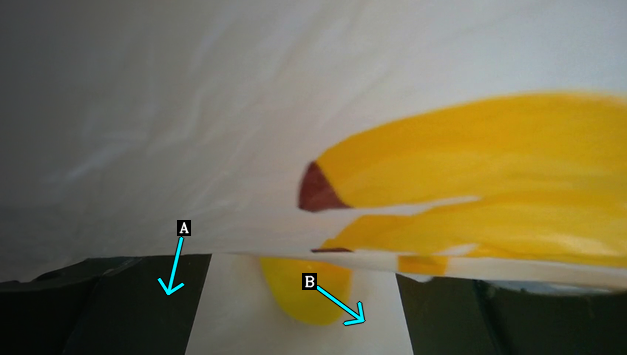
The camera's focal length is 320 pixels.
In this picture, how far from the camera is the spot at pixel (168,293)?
Roughly 0.103 metres.
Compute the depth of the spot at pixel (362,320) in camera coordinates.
Roughly 0.208 metres.
